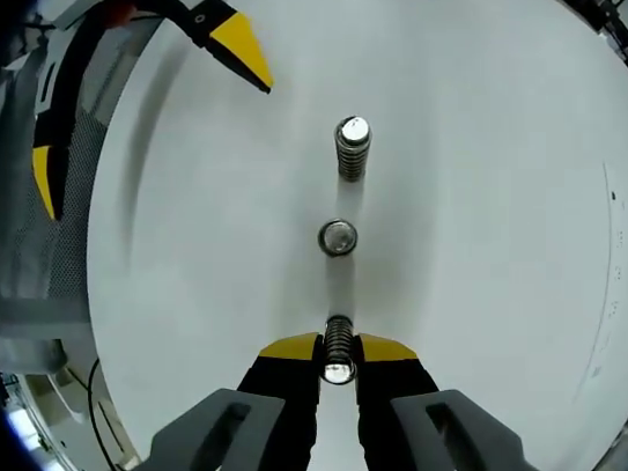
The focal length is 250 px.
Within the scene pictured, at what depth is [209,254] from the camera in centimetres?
15.6

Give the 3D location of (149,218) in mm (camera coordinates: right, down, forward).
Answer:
(-133, -13, 165)

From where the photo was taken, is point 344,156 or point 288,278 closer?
point 344,156

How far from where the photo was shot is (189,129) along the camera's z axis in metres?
0.164

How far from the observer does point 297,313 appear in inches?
5.82

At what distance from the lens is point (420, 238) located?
0.141 meters

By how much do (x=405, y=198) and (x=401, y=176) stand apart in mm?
14

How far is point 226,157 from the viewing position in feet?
0.519

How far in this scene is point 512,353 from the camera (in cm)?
12.7

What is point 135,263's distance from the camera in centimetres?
16.5

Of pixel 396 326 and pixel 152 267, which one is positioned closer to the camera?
pixel 396 326

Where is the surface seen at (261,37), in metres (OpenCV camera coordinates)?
(-0.051, -0.174, 0.162)

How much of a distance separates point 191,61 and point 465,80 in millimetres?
247

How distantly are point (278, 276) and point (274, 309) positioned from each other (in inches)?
0.87

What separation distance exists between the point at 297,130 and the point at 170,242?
0.402ft

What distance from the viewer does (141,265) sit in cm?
16.4

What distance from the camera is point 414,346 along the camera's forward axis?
13.8 centimetres

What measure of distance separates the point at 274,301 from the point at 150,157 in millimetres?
158

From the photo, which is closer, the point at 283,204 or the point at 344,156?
the point at 344,156

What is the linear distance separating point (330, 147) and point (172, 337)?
0.602 feet

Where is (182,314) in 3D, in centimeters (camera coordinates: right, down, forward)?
(-9.9, 5.9, 15.8)
